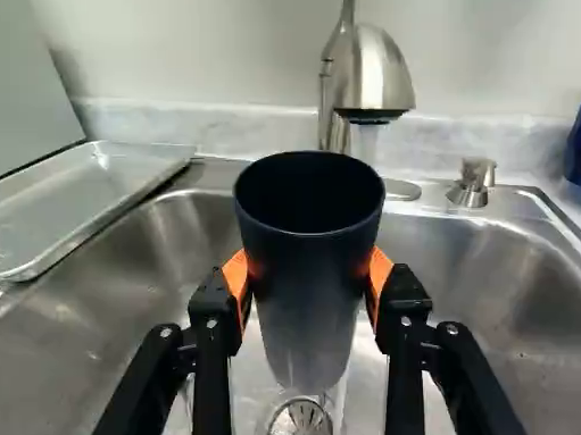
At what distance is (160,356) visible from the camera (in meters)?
0.115

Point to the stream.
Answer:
(366,141)

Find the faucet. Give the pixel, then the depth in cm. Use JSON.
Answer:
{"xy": [374, 76], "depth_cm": 14.7}

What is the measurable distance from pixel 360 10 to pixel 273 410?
0.563 metres

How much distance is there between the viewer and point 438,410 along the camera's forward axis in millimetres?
345

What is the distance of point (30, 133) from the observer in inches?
17.46

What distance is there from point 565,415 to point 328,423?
25.5cm

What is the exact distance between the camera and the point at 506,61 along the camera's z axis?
35.8 cm

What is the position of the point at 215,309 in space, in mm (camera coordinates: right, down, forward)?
(-34, 42, 127)

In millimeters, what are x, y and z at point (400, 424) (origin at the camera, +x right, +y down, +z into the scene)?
(35, 66, 87)

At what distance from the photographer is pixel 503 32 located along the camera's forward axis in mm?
340

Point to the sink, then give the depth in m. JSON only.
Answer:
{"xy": [500, 302], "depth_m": 0.350}

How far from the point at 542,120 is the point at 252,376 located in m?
0.570

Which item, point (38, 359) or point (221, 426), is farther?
point (38, 359)

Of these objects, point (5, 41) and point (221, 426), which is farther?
point (5, 41)

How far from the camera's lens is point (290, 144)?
0.480 m

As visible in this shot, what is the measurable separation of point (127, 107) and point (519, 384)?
0.746 metres

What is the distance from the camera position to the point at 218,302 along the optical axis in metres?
0.130

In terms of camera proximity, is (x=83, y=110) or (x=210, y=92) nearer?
(x=210, y=92)

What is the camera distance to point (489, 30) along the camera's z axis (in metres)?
0.343
